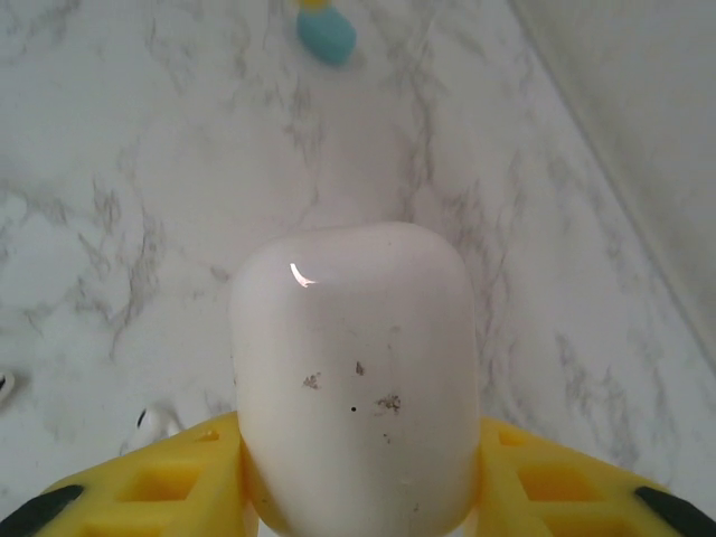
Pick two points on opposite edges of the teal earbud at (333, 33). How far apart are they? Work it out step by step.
True size ≈ 5.4 cm
Edge pixels: (297, 33), (356, 33)
Apparent size = 356 − 297 = 59 px
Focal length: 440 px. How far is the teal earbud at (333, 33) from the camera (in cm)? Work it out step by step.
Distance from the camera = focal length × true size / apparent size = 440 × 5.4 / 59 = 40.3 cm
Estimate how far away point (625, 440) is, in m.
0.344
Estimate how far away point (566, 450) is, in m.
0.074
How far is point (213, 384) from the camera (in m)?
0.255
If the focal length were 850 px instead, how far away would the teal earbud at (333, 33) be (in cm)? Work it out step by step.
Distance from the camera = focal length × true size / apparent size = 850 × 5.4 / 59 = 77.8 cm
